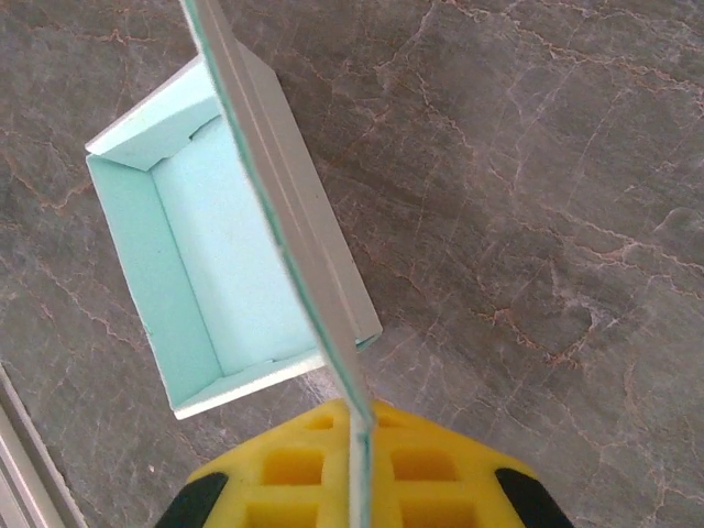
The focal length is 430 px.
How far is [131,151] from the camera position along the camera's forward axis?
232 mm

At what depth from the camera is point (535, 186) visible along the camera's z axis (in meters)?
0.186

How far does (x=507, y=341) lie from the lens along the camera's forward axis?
19.1 cm

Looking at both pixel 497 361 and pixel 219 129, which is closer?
pixel 497 361

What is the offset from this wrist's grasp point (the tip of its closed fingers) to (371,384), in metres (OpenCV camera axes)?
(0.007, 0.027, 0.122)

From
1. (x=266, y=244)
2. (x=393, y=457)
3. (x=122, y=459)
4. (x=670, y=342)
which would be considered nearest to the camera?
(x=393, y=457)

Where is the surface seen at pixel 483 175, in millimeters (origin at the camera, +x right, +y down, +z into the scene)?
(57, -38, 194)

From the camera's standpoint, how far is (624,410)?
6.90 inches

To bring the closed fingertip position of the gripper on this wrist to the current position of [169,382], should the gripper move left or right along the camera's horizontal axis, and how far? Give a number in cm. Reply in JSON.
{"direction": "left", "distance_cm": 9.3}

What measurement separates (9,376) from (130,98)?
0.227m

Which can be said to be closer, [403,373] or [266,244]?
[403,373]

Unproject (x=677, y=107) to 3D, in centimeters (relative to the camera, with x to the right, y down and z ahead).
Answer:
(12.6, -6.0, 16.7)

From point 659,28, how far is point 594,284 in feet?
0.343

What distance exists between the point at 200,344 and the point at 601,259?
202mm

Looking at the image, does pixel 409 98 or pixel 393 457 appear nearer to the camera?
pixel 393 457

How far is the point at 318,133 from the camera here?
0.223 metres

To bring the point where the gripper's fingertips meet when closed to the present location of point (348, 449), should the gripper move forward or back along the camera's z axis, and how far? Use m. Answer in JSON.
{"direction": "back", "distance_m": 0.023}

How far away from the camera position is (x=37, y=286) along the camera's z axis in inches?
12.04

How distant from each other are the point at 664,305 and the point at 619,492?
8.0 centimetres

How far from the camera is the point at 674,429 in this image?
16.9cm

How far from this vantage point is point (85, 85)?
0.937 ft

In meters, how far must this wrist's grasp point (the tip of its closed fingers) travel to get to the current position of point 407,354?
0.118

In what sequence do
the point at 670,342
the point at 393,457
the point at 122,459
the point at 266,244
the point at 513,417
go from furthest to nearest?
the point at 122,459 → the point at 266,244 → the point at 513,417 → the point at 670,342 → the point at 393,457

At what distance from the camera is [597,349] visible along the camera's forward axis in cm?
17.8

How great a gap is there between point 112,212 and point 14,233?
5.95 inches

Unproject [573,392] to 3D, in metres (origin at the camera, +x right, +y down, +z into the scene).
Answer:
(0.093, 0.056, 0.182)

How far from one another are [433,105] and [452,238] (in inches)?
2.49
